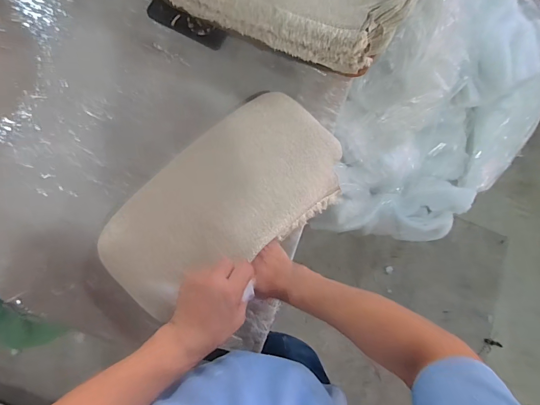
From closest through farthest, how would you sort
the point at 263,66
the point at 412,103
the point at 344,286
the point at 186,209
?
the point at 344,286 < the point at 186,209 < the point at 263,66 < the point at 412,103

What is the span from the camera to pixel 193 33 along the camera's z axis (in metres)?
0.688

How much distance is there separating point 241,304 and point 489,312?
1366 millimetres

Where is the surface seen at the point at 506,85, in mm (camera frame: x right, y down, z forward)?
(628, -309, 881)

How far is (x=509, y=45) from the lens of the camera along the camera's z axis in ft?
2.859

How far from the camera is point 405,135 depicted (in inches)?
34.66

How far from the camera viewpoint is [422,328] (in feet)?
1.402

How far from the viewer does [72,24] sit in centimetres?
64.4

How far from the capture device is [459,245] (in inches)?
52.49

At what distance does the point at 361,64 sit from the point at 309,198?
27.1 centimetres

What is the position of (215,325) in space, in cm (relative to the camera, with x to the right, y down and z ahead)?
(-6.9, 15.5, 42.0)

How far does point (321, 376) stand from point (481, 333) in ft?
3.601

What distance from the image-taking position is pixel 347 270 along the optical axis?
137.1 cm

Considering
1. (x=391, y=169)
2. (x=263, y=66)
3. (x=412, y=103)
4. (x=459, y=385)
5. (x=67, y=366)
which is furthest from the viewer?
(x=67, y=366)

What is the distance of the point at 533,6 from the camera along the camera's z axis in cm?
98.9

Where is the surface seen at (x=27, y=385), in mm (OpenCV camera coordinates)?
(-893, 675, 1222)

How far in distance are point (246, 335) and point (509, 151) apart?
99.3 cm

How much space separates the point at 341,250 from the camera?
4.520 ft

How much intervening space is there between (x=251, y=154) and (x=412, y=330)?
366 mm

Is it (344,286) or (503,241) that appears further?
(503,241)

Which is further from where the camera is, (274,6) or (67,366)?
(67,366)

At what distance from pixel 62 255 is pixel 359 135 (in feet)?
2.278

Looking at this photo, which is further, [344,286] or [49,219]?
[49,219]
